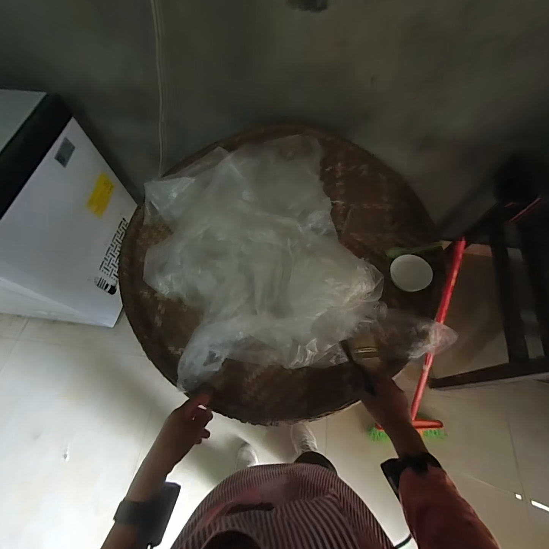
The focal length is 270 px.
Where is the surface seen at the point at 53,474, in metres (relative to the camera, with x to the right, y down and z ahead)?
(-0.932, 0.845, 1.120)

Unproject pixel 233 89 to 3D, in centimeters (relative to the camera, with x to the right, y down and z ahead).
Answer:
(-13.7, -61.8, 88.4)

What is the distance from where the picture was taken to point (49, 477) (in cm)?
111.3

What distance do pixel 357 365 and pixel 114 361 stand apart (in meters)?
1.282

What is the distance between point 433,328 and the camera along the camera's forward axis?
2.304 ft

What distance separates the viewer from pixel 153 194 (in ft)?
2.621

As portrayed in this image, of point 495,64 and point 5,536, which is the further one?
point 5,536

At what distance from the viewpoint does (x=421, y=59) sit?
2.575ft

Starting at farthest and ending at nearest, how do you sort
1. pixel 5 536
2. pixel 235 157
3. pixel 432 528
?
1. pixel 5 536
2. pixel 235 157
3. pixel 432 528

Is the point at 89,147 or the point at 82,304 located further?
the point at 82,304

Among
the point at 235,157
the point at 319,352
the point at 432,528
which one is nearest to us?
the point at 432,528

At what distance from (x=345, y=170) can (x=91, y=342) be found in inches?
56.77

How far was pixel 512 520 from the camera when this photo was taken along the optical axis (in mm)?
1432

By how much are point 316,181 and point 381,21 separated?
17.58 inches

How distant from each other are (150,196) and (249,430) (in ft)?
3.537

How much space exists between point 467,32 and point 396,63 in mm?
175

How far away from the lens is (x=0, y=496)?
1063 mm

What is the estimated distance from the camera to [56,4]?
777 millimetres

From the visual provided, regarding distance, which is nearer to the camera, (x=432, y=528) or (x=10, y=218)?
(x=432, y=528)

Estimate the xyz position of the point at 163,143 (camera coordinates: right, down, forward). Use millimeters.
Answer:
(-412, -485, 981)

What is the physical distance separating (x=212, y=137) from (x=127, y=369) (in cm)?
119.1

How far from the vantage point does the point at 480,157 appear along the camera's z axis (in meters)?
1.089

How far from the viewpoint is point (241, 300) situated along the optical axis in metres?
0.706
